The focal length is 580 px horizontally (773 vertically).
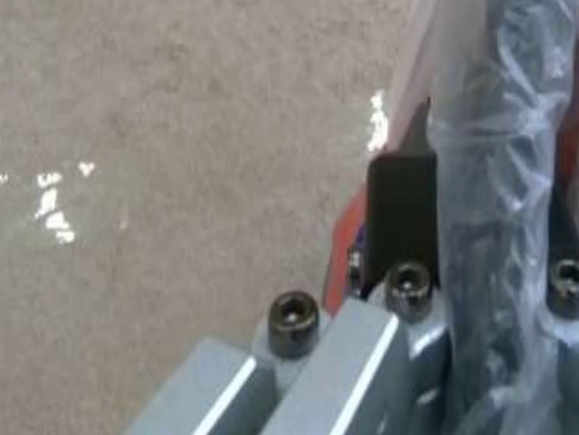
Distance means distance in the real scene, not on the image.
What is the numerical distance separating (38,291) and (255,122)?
16.5 centimetres

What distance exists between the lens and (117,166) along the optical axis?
43.2cm

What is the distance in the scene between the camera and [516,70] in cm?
8.7

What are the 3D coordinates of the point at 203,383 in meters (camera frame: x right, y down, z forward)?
(-0.011, 0.016, 0.082)

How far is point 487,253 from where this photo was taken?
0.291ft

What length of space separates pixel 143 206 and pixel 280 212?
3.71 inches

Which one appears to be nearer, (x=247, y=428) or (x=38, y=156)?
(x=247, y=428)

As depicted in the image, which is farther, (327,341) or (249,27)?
(249,27)

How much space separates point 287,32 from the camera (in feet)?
1.532

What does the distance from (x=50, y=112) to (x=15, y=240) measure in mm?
68

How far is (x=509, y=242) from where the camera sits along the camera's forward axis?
0.287 ft

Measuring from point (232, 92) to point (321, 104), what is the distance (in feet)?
0.226

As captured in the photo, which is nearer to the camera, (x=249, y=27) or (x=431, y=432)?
(x=431, y=432)

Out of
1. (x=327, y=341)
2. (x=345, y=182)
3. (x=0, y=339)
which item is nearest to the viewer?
(x=327, y=341)

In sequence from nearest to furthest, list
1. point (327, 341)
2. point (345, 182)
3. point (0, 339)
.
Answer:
point (327, 341) → point (0, 339) → point (345, 182)

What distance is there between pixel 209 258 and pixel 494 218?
351mm

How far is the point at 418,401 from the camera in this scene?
91 mm

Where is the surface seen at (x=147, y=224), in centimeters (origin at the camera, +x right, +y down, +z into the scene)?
(-9.5, 0.2, 42.7)

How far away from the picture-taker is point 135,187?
1.413 ft

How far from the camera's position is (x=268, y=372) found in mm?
87

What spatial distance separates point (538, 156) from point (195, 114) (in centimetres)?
37.6

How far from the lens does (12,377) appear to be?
0.401 m

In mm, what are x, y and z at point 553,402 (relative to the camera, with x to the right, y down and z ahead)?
(42, 22, 89)
